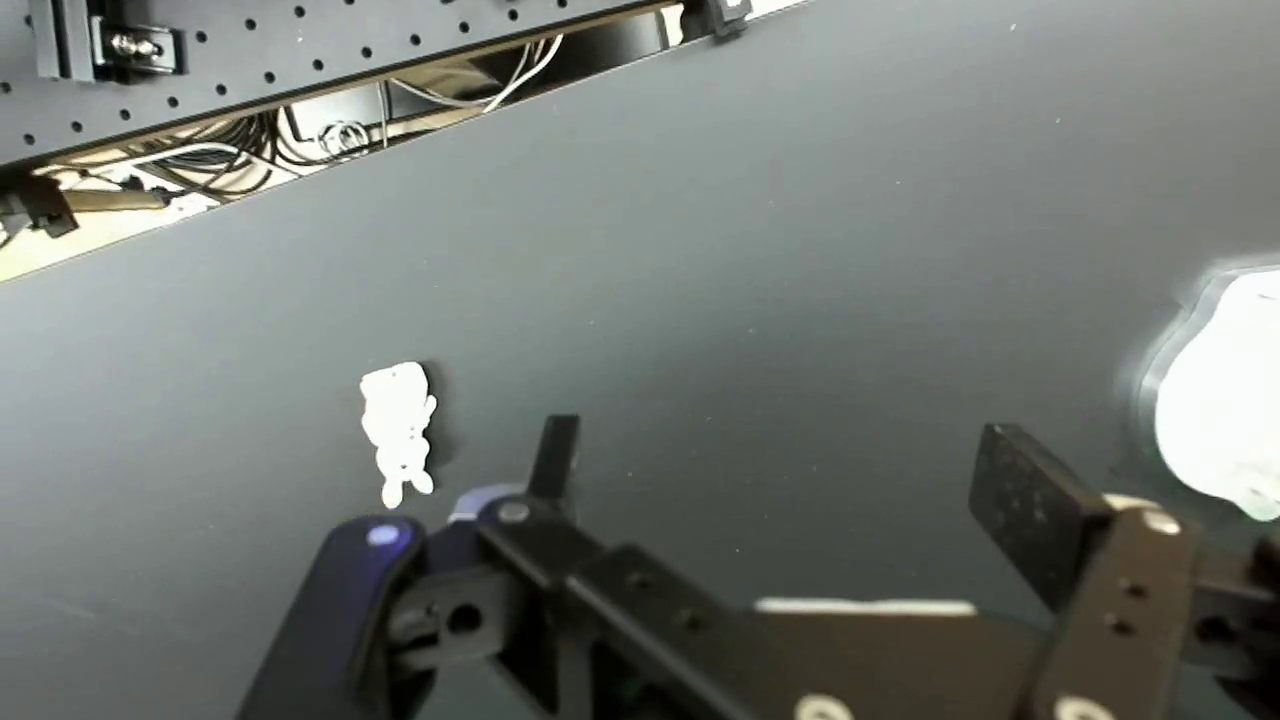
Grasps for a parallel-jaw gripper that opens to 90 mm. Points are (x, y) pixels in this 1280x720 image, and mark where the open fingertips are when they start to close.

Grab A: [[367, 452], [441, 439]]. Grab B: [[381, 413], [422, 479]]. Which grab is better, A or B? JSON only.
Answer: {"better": "A", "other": "finger_hits_object"}

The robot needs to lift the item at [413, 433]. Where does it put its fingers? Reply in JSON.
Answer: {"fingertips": [[353, 430], [444, 428]]}

